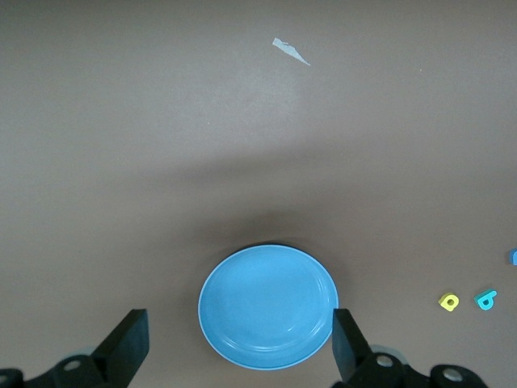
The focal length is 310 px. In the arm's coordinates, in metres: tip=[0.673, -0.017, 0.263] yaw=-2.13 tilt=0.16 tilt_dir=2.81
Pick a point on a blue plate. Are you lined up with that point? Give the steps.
Blue plate: at (268, 305)
Spot straight below the gripper: (245, 195)
Error right in the picture ≈ 0.029 m
Error up in the picture ≈ -0.165 m
Picture right, in the arm's axes = (cos(yaw), sin(yaw)) = (cos(-2.13), sin(-2.13)) = (-0.531, -0.848)
Picture up, in the arm's axes = (-sin(yaw), cos(yaw)) = (0.848, -0.531)
Move = error right × picture right + error up × picture up = 0.029 × (-0.531, -0.848) + (-0.165) × (0.848, -0.531) = (-0.155, 0.063) m
New position = tip + move = (0.673, -0.017) + (-0.155, 0.063) = (0.518, 0.046) m
Length of the move = √((-0.155)² + 0.063²) = 0.167 m
Lined up (within 0.02 m)? 0.167 ≥ 0.02, so no
